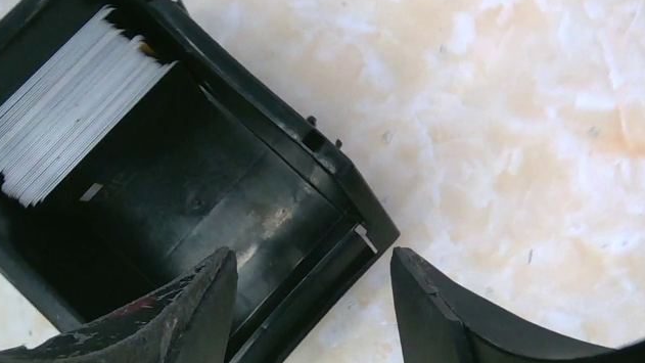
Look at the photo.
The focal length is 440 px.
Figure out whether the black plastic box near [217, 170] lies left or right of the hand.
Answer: In this image, the black plastic box near [217, 170] sits on the gripper's left.
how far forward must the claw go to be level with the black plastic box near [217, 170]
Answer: Depth-wise, along the approach, the black plastic box near [217, 170] lies in front of the fingers by 3 in.
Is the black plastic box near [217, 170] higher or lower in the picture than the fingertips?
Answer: In the picture, the black plastic box near [217, 170] appears higher than the fingertips.
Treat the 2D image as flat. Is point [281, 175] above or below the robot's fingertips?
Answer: Point [281, 175] appears above the robot's fingertips in the 2D image.
